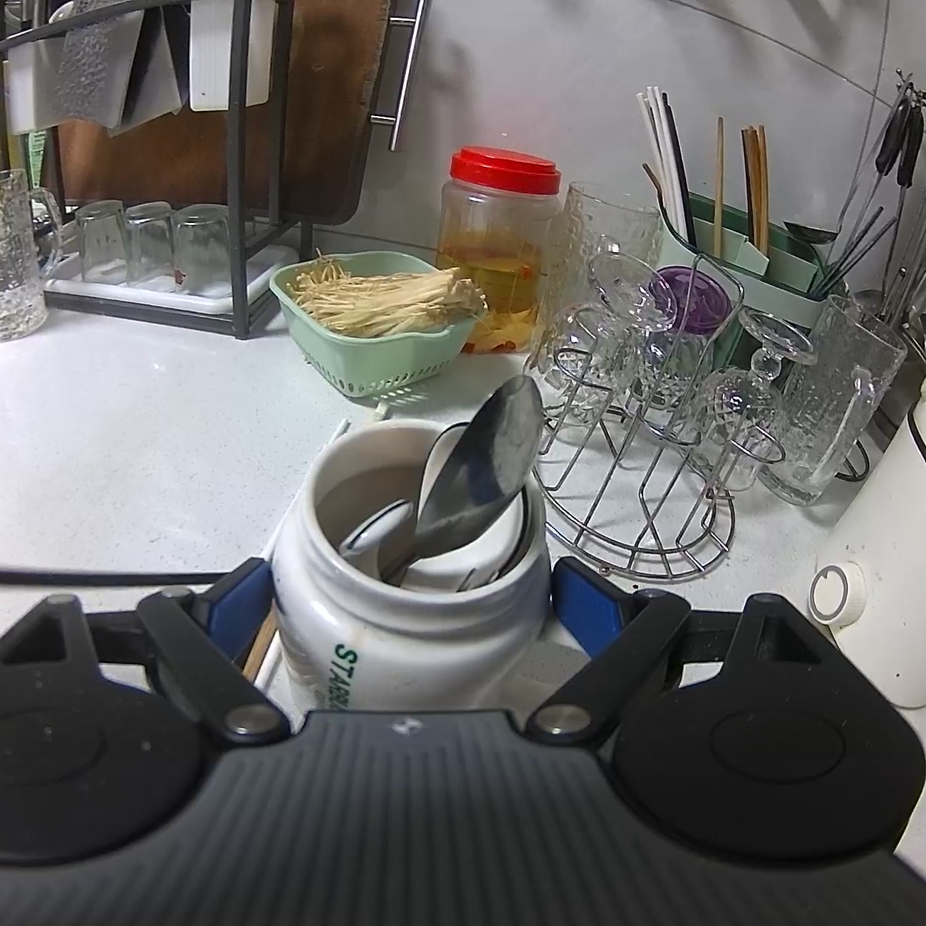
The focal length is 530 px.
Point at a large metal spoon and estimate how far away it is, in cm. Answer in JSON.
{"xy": [486, 471], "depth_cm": 10.6}
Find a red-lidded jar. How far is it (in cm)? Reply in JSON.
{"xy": [498, 197], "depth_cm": 37.6}
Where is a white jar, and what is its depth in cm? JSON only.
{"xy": [363, 644], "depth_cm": 11.0}
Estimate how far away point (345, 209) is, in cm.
42.7
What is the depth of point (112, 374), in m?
0.375
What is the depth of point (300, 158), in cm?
41.3
